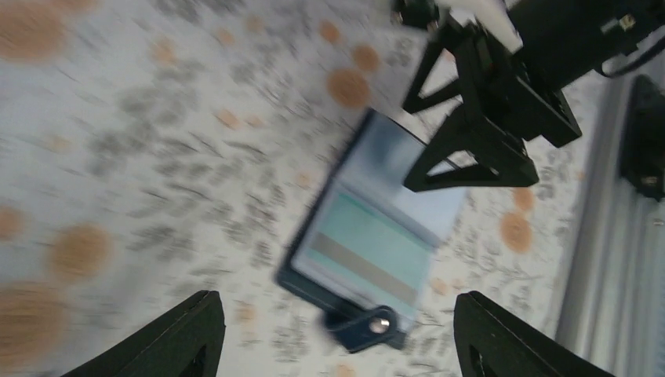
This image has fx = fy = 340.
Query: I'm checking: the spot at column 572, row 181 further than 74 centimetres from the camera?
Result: no
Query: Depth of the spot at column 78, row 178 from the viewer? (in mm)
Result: 193 millimetres
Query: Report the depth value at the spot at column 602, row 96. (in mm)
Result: 450 millimetres
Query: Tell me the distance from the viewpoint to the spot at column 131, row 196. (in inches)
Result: 7.9 inches
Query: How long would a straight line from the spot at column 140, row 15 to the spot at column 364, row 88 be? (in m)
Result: 0.176 metres
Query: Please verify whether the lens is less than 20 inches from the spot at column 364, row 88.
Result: yes
